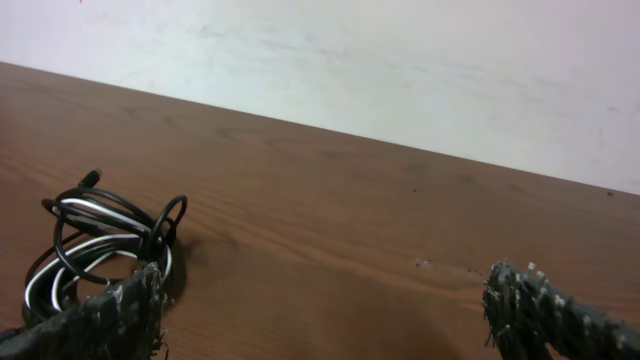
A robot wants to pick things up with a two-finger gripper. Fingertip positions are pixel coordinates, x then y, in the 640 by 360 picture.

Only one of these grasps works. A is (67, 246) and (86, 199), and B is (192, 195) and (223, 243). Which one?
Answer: A

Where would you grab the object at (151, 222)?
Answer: [[32, 229], [141, 203]]

